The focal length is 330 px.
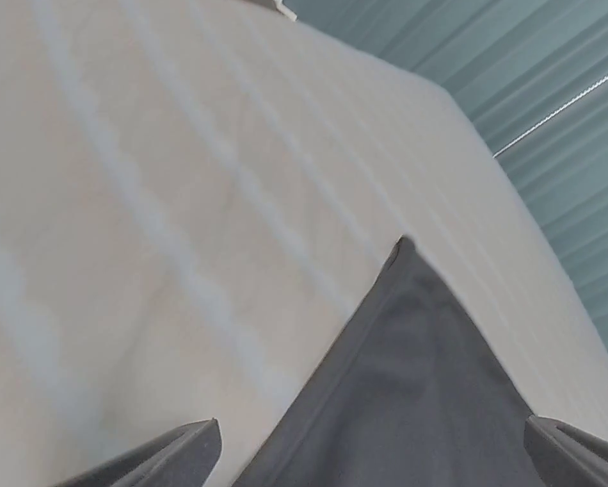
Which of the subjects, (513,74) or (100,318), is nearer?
(100,318)

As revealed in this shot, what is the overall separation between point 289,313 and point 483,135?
1.52 m

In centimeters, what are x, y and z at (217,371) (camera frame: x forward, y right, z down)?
(14.8, -4.1, 5.8)

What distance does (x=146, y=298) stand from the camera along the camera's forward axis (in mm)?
147

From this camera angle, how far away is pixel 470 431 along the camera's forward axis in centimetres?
21.4

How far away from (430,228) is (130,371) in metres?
0.33

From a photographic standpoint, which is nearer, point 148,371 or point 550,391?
point 148,371

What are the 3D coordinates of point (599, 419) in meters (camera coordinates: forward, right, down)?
(0.467, 0.614, 0.377)

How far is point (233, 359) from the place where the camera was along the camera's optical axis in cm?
15.6

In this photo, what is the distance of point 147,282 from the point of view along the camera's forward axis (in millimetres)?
151

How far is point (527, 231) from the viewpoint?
30.69 inches

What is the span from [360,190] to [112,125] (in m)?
0.21

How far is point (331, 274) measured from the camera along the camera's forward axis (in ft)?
0.75

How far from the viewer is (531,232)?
827 mm

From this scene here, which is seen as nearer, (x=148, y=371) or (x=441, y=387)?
(x=148, y=371)

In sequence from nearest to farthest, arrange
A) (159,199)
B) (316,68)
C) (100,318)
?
(100,318) → (159,199) → (316,68)

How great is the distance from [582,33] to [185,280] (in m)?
1.68

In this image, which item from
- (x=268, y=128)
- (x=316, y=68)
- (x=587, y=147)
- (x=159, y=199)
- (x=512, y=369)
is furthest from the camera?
(x=587, y=147)

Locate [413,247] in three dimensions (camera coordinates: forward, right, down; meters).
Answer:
(0.296, 0.100, 0.003)

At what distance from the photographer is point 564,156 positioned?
114.2 centimetres

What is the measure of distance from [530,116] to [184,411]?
1.61 metres

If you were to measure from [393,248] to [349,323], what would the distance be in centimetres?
11.0

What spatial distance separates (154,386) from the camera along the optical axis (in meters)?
0.13
